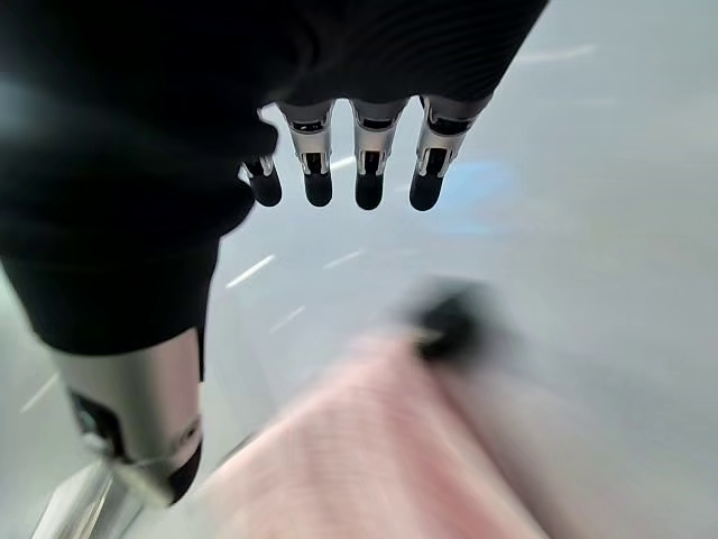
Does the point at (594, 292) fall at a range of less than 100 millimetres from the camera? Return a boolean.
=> false
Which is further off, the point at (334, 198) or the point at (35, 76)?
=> the point at (334, 198)
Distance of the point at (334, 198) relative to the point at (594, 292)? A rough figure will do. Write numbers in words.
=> two hundred twenty-nine millimetres
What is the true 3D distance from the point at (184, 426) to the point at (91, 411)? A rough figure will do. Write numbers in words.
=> sixteen millimetres
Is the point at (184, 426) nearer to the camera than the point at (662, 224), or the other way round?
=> the point at (184, 426)
